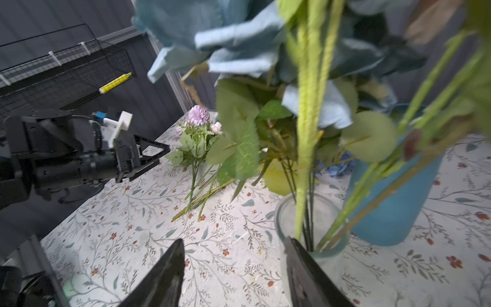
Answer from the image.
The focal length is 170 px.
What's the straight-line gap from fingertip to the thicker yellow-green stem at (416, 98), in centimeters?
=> 13.6cm
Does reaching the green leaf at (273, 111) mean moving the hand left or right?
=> right
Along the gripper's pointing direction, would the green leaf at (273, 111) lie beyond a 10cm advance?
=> no
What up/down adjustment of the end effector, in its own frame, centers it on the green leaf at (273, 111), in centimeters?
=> 5.8cm up
